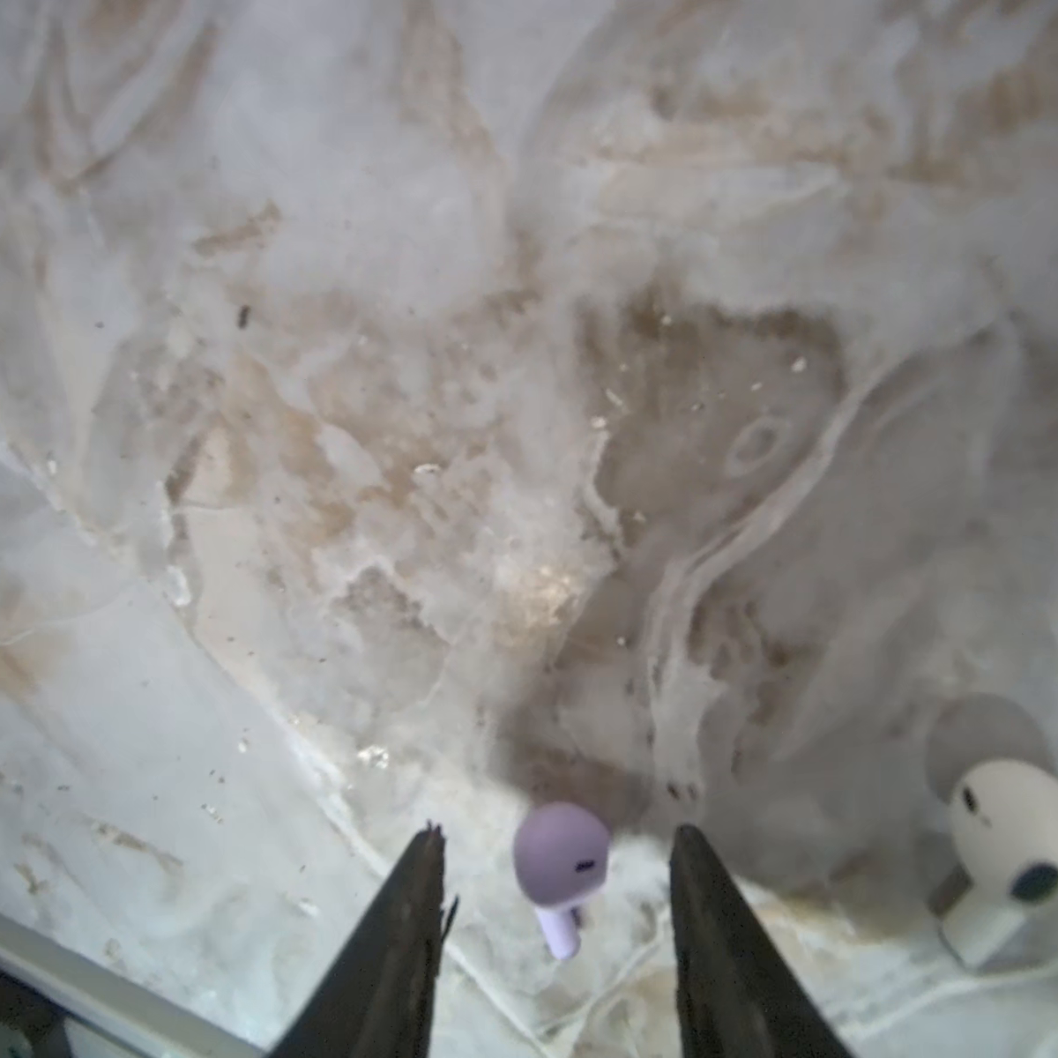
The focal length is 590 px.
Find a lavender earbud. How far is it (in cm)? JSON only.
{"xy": [579, 850], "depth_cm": 9.3}
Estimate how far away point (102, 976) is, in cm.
18.9
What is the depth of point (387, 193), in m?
0.084
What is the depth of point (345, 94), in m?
0.082
